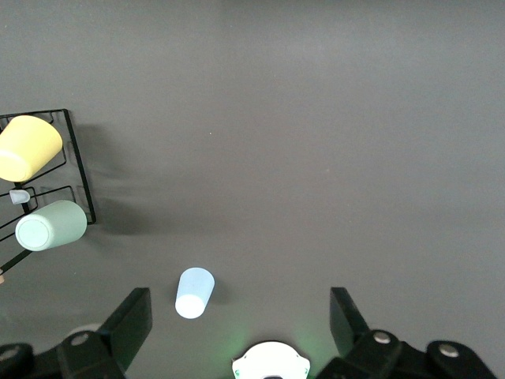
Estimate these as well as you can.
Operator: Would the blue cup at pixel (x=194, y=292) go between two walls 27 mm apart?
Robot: No.
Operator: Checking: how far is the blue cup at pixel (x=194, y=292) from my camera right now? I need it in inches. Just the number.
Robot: 23.5
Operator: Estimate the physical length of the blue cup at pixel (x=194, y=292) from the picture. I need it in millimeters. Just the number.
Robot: 105
